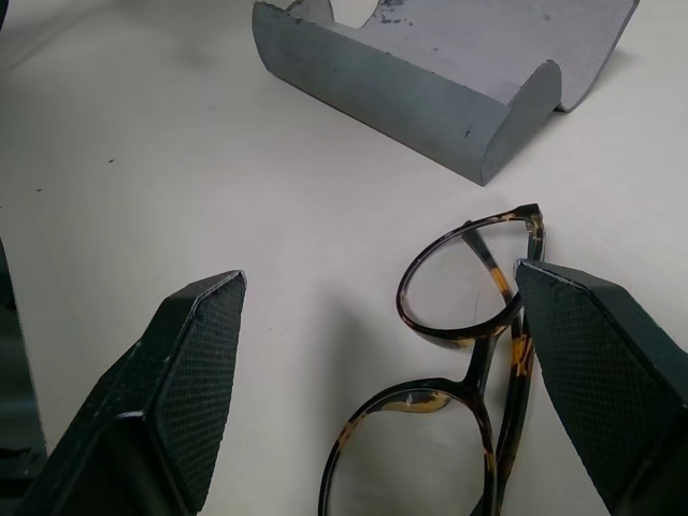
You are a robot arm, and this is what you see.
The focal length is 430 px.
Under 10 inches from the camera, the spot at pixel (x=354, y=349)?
Yes
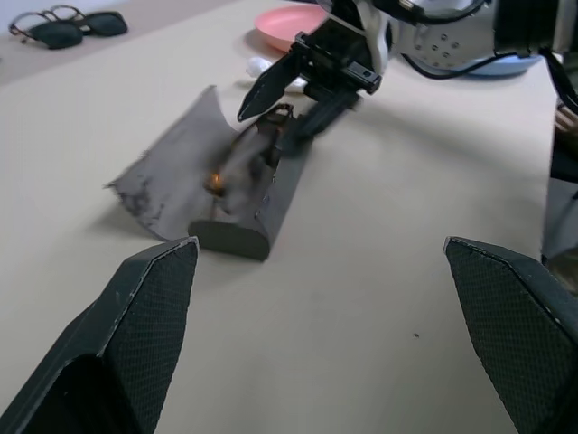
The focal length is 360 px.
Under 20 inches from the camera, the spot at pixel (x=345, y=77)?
Yes
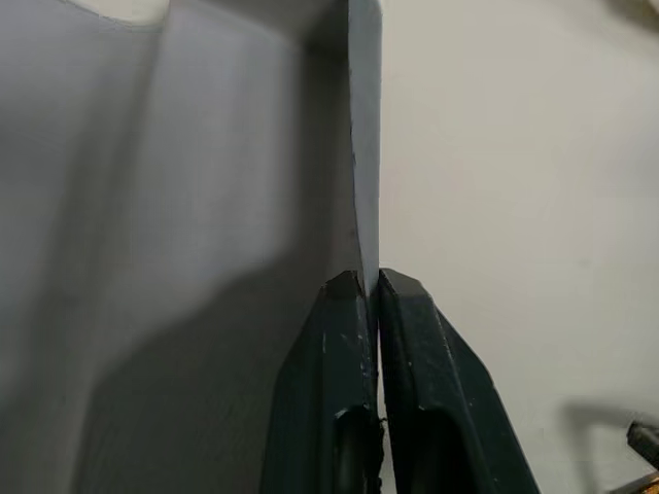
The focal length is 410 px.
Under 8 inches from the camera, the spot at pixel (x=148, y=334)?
Yes
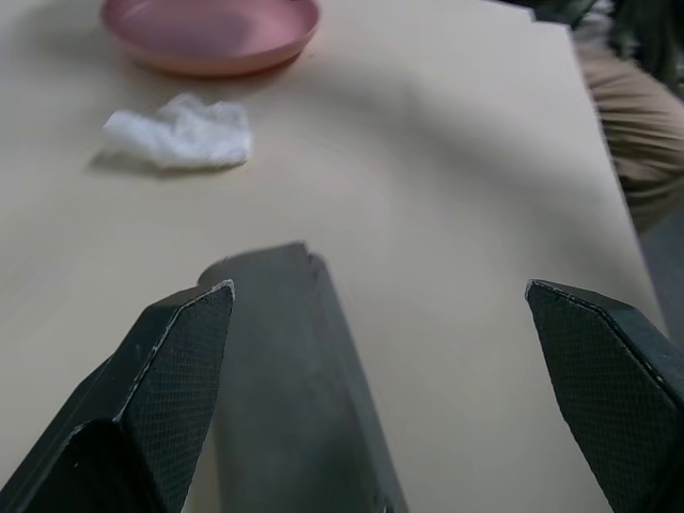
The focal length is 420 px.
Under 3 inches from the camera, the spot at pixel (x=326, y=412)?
No
